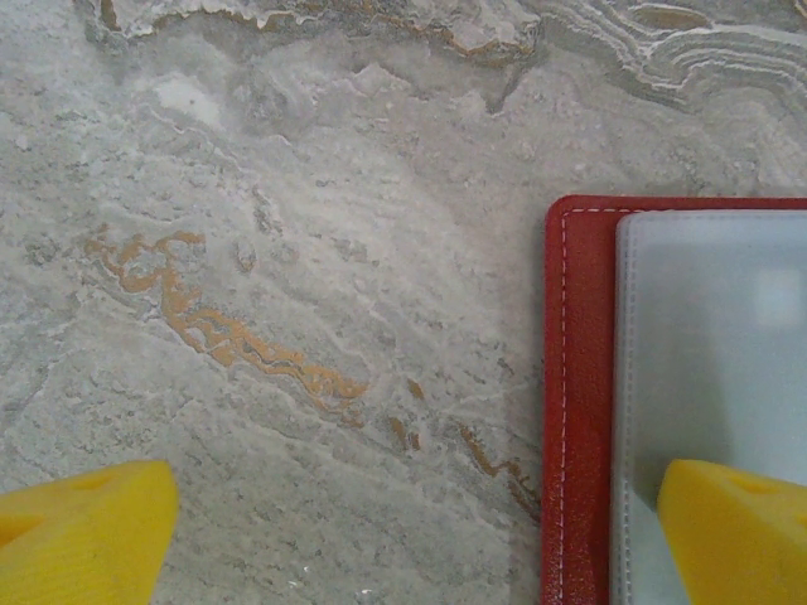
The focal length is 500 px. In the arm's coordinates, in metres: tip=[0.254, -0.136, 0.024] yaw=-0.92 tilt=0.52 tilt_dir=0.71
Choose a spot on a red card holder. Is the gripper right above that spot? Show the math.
Red card holder: pixel (581, 221)
Where the gripper would land: (418, 472)
Error right in the picture ≈ 0.034 m
Error up in the picture ≈ 0.052 m
Picture right, in the arm's axes = (cos(yaw), sin(yaw)) = (cos(-0.92), sin(-0.92)) = (0.606, -0.796)
Picture up, in the arm's axes = (-sin(yaw), cos(yaw)) = (0.796, 0.606)
Move = error right × picture right + error up × picture up = 0.034 × (0.606, -0.796) + 0.052 × (0.796, 0.606) = (0.062, 0.004) m
Goal = tip + move = (0.254, -0.136) + (0.062, 0.004) = (0.316, -0.132) m
Length of the move = √(0.062² + 0.004²) = 0.062 m
Lined up (within 0.02 m)? 0.062 ≥ 0.02, so no
